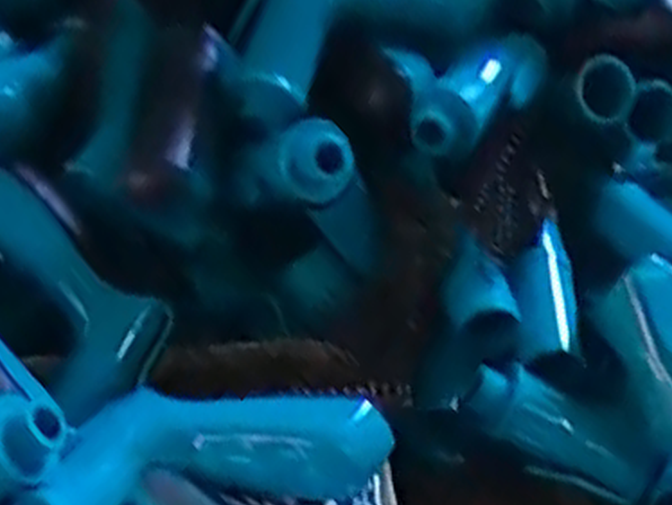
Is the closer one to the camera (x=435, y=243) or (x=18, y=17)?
(x=435, y=243)

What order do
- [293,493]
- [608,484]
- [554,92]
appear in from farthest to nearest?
[554,92] → [608,484] → [293,493]

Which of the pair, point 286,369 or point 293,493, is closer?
point 293,493

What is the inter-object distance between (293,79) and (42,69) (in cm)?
13.3

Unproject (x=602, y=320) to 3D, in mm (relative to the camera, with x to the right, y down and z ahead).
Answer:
(114, 29, 473)

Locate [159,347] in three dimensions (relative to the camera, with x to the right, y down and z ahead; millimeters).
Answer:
(-79, 43, 496)

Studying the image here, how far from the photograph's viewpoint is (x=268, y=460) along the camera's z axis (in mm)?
419

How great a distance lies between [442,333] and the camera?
491 millimetres

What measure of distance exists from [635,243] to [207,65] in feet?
0.69

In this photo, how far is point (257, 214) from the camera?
502 mm

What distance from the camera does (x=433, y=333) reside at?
49.0 centimetres

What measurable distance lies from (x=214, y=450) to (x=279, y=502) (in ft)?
0.12

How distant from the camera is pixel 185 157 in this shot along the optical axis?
0.49 m

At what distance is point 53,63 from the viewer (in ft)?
1.80

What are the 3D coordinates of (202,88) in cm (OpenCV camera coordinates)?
(-6.0, -7.3, 50.4)

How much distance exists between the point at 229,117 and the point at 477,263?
0.446ft

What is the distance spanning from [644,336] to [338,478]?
0.14 meters

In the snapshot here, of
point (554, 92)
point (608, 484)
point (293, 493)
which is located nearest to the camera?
point (293, 493)

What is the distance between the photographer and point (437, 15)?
0.53m

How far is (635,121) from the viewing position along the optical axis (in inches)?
20.83

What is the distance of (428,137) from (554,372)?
114 mm

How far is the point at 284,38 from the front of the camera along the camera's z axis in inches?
19.33
